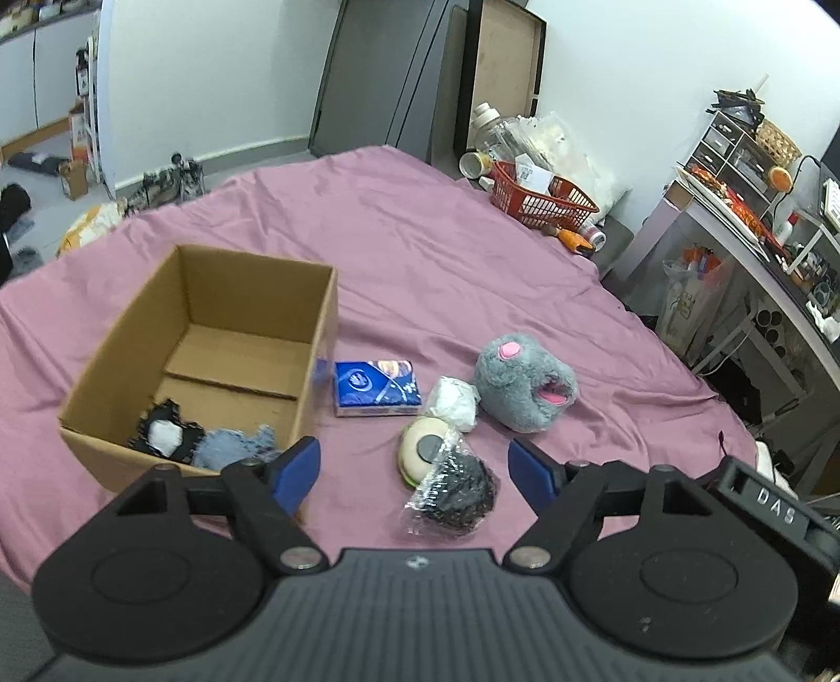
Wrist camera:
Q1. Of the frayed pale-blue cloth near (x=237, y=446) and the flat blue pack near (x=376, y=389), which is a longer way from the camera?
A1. I'd go with the flat blue pack.

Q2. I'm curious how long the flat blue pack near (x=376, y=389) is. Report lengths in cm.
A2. 6.9 cm or so.

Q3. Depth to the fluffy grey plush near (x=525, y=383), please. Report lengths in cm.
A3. It's about 29.9 cm away.

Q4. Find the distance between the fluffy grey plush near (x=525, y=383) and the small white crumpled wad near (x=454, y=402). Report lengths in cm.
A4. About 5.9 cm, straight-line.

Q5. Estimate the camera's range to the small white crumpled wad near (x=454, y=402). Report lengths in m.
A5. Looks like 0.313 m.

